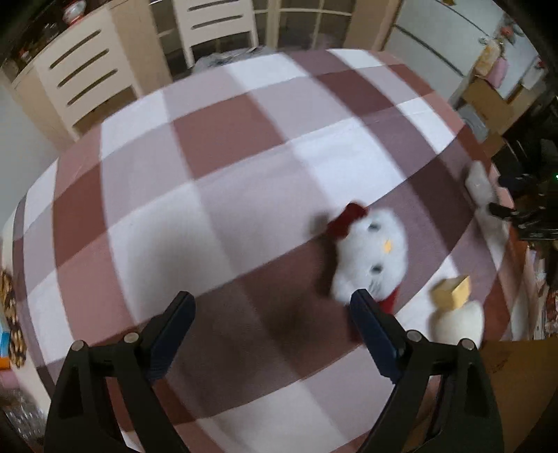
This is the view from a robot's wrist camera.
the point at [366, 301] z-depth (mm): 97
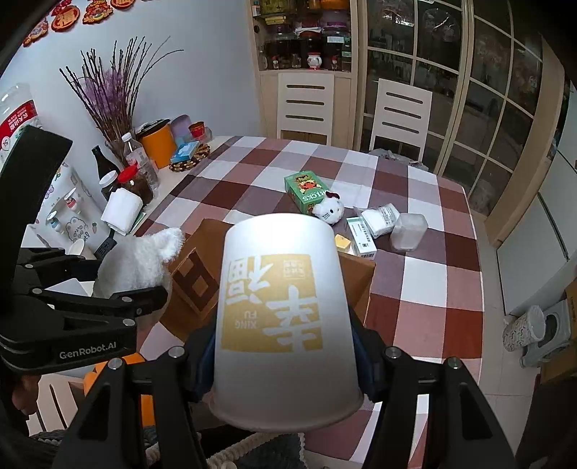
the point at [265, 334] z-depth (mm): 77
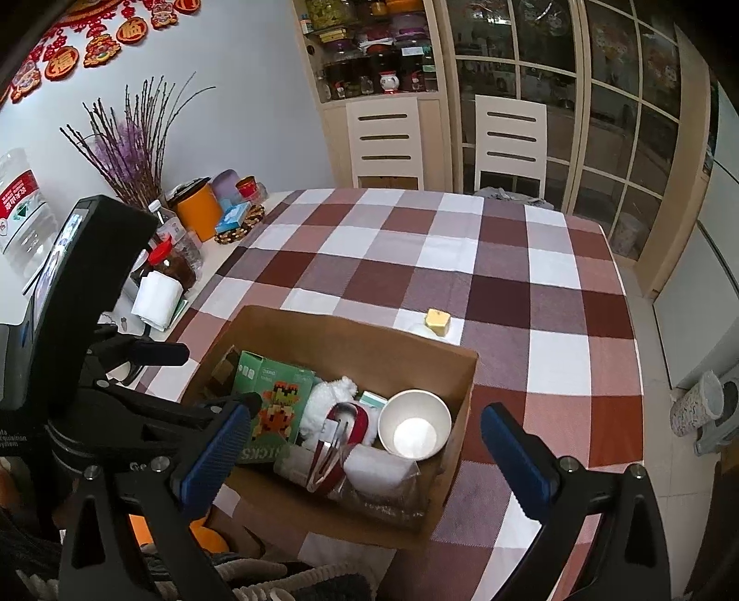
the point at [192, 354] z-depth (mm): 462
